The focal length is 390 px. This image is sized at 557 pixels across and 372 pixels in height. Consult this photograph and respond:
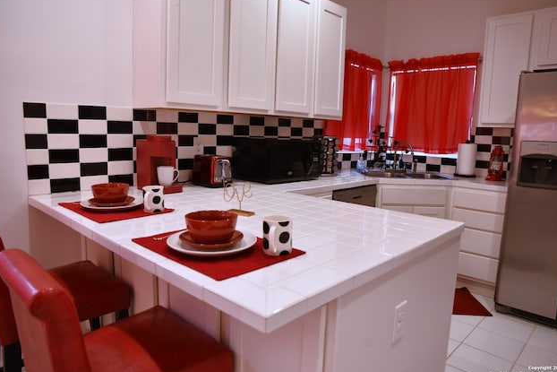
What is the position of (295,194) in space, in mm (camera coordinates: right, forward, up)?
(106, 2357, -49)

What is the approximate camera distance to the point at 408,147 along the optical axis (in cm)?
404

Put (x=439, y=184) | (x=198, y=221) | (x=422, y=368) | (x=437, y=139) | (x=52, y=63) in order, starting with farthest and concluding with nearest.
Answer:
1. (x=437, y=139)
2. (x=439, y=184)
3. (x=52, y=63)
4. (x=422, y=368)
5. (x=198, y=221)

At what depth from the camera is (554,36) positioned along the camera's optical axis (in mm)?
2856

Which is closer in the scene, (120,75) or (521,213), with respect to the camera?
(120,75)

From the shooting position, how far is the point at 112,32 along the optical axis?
2102 mm

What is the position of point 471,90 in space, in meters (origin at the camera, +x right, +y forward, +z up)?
(1.78, 3.59, 0.89)

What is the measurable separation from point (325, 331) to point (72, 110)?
173 cm

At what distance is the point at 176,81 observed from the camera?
2.07 metres

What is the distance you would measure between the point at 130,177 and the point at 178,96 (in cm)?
59

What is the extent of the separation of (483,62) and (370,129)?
48.1 inches

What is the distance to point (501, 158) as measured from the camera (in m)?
3.30

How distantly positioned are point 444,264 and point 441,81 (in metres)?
2.75

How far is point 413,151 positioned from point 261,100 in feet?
6.38

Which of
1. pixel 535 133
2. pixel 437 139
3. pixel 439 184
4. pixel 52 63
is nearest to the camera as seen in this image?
pixel 52 63

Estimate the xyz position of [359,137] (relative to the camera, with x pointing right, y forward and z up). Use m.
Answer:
(0.83, 3.99, 0.50)

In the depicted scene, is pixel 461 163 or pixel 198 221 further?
pixel 461 163

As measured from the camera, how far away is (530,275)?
2710 millimetres

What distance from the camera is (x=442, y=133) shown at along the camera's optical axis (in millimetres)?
3771

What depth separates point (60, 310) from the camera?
755mm

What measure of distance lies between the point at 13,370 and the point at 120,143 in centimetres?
124

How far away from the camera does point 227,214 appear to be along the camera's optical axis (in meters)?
1.16

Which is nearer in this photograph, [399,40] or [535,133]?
[535,133]
